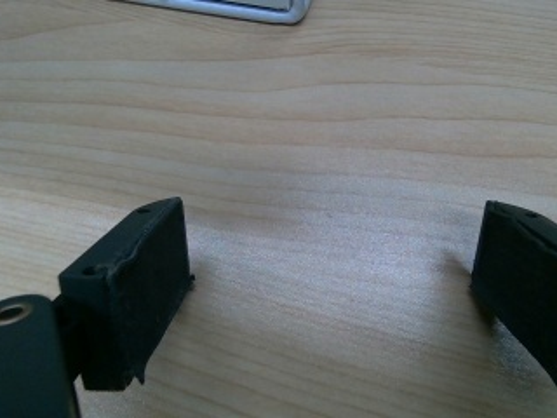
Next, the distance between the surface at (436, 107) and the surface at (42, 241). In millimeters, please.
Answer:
130 millimeters
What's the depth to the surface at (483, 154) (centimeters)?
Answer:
11.7 centimeters
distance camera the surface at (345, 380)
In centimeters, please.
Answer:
8.9 centimeters
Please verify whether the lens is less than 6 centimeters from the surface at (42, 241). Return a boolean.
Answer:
False
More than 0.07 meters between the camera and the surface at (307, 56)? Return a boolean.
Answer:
True
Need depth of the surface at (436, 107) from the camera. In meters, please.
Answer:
0.127 meters
